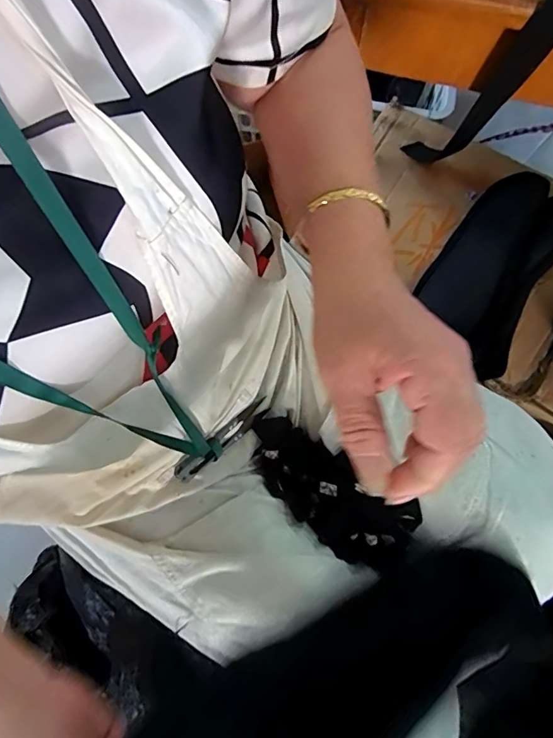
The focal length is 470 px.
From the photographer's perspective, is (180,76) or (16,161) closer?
(16,161)

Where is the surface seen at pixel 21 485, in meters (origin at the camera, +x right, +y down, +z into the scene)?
(-0.193, 0.088, 0.359)

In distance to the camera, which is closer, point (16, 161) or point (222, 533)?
point (16, 161)

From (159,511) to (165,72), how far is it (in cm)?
33.7

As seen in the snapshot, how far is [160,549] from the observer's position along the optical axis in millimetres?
403

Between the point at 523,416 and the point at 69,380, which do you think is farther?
the point at 523,416

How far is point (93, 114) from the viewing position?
17.2 centimetres

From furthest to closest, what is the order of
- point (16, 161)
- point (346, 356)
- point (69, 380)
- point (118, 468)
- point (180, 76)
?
1. point (118, 468)
2. point (69, 380)
3. point (346, 356)
4. point (180, 76)
5. point (16, 161)

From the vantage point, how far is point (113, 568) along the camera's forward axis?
1.376 ft

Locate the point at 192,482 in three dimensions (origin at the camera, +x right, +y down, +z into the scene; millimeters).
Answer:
(-73, 97, 414)

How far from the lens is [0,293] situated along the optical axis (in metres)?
0.20

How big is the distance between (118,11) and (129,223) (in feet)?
0.27

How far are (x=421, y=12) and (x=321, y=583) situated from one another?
504 millimetres

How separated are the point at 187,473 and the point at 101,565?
0.401ft

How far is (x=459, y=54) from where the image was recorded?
44.5 centimetres

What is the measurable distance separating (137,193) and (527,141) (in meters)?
0.96

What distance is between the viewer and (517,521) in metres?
0.41

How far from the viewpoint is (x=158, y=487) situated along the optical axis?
403 millimetres

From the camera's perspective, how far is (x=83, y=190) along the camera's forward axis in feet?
0.66

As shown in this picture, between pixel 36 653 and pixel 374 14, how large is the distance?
22.40 inches

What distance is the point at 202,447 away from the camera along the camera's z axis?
38.6 centimetres

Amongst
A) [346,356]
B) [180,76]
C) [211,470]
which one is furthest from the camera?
[211,470]

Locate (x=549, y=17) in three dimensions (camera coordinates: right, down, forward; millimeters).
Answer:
(233, -301, 390)
